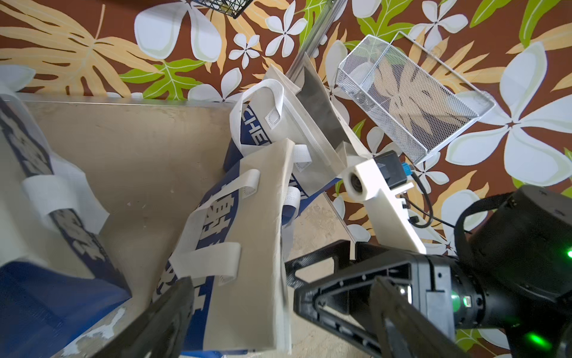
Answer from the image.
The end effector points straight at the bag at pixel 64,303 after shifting 209 mm left and 100 mm down.
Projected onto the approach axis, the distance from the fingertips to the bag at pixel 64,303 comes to 57 mm.
